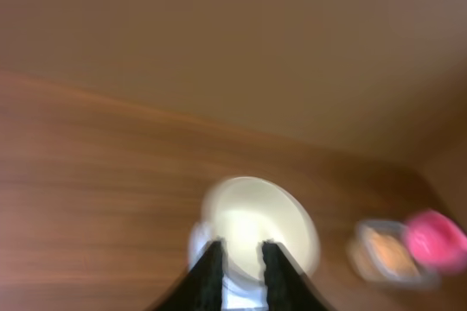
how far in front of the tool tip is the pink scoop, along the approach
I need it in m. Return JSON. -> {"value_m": 0.234}
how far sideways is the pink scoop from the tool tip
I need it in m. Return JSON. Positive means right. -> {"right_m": 0.280}
